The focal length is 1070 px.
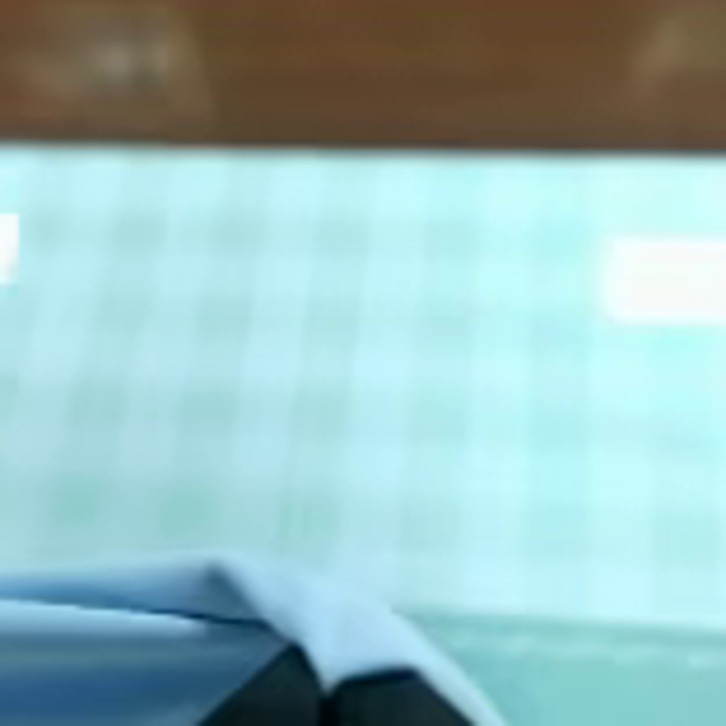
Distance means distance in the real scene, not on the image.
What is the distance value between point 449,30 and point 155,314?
332 mm

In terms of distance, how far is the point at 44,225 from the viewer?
794 millimetres

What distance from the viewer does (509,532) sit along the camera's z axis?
2.141ft

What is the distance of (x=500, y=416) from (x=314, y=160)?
250 millimetres

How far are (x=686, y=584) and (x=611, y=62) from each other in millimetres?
415

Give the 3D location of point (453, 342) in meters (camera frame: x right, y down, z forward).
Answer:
(0.061, -0.014, 0.724)

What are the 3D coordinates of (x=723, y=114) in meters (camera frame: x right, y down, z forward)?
(0.261, -0.180, 0.805)

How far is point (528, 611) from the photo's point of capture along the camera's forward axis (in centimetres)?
62.6

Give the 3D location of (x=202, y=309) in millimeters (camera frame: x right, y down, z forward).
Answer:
(-113, -37, 752)

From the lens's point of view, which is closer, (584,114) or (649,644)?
(649,644)

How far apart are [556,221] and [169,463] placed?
12.44 inches

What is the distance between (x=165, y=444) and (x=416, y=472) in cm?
16.7

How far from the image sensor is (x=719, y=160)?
78.4 centimetres

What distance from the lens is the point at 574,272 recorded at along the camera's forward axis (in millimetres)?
742

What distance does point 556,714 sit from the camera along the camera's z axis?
1.947 ft

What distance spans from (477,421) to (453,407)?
0.060ft

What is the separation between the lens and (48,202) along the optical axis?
806 mm

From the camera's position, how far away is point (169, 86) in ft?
2.810

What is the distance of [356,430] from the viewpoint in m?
0.697
